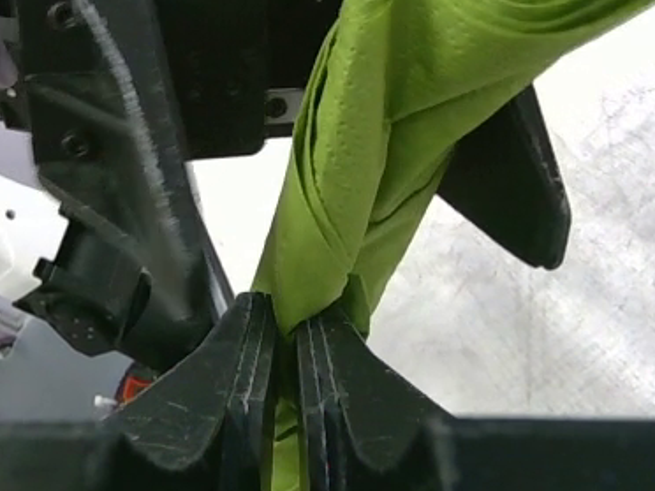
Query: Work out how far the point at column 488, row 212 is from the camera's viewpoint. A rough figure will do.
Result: approx. 15 centimeters
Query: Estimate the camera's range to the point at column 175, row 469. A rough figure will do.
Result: approx. 4 centimeters
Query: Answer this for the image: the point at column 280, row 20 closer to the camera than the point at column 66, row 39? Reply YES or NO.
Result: NO
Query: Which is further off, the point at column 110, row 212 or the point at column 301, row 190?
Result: the point at column 110, row 212
